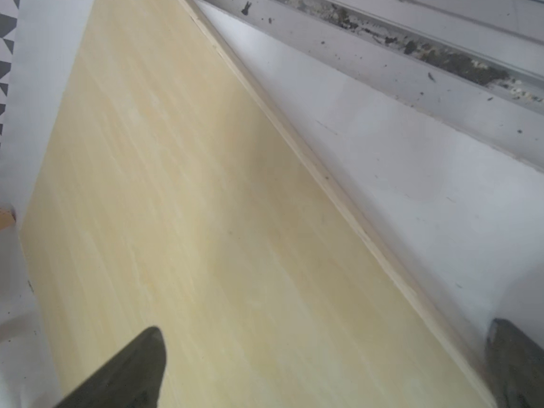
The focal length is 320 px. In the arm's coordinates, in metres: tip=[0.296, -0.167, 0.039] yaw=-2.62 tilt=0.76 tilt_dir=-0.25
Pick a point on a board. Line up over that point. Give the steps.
Board: at (192, 228)
Going straight down, the gripper lands at: (331, 313)
Offset right in the image: about -0.082 m
Offset up in the image: about 0.018 m
Image right, in the arm's axes = (cos(yaw), sin(yaw)) = (cos(-2.62), sin(-2.62)) = (-0.867, -0.498)
Image up, in the arm's axes = (-sin(yaw), cos(yaw)) = (0.498, -0.867)
Move = offset right * image right + offset up * image up = -0.082 * (-0.867, -0.498) + 0.018 * (0.498, -0.867) = (0.080, 0.025) m
Target = tip + move = (0.296, -0.167) + (0.080, 0.025) = (0.376, -0.142) m
Length of the move = sqrt(0.080^2 + 0.025^2) = 0.084 m
Already lined up (within 0.02 m)? 0.084 >= 0.02, so no
